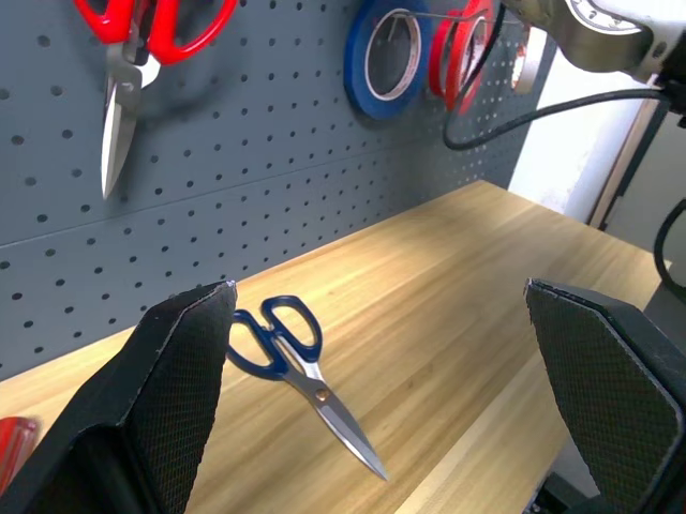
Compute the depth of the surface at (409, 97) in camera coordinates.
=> 44.0 cm
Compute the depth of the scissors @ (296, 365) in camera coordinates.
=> 33.6 cm
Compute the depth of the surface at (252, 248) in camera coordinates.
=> 40.6 cm
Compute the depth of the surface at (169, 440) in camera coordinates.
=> 6.7 cm
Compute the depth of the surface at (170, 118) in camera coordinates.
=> 28.4 cm
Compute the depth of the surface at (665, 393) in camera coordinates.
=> 6.0 cm
